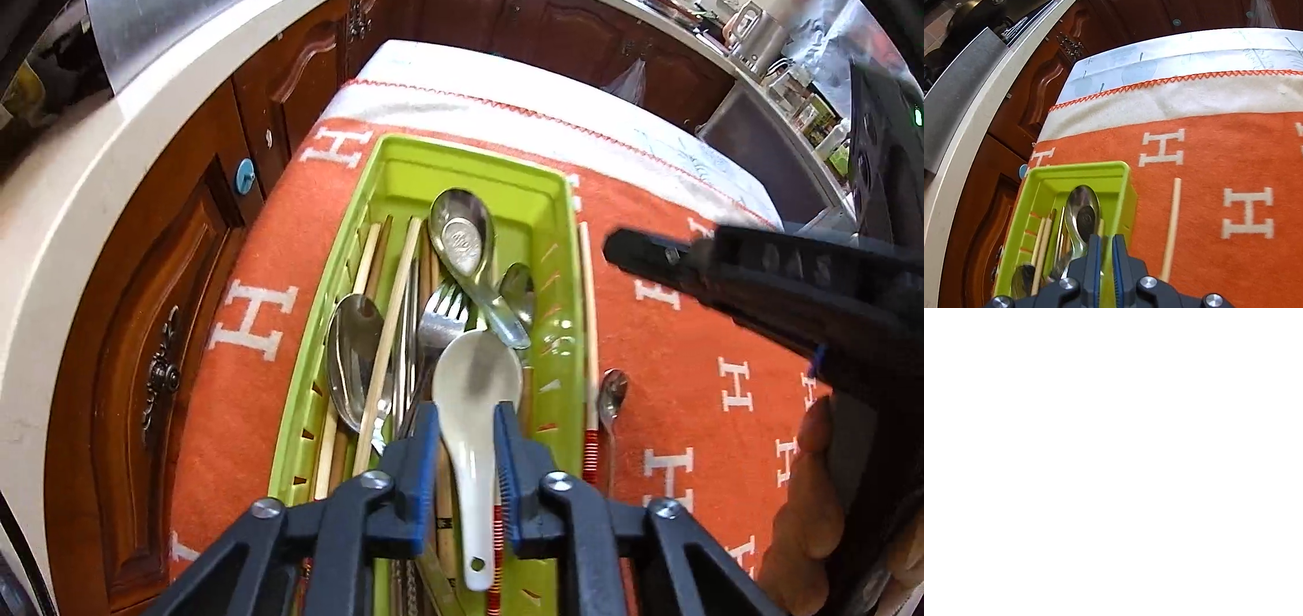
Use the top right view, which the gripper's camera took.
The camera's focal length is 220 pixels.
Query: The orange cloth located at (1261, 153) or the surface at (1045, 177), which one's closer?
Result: the orange cloth located at (1261, 153)
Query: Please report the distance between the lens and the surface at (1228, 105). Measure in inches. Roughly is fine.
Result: approximately 8 in
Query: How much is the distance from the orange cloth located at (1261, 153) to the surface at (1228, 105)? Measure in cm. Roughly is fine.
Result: approximately 7 cm
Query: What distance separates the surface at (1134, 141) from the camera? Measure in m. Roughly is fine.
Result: approximately 0.24 m
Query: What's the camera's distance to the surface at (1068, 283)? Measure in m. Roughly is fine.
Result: approximately 0.07 m
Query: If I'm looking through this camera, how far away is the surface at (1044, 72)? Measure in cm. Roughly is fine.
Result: approximately 50 cm
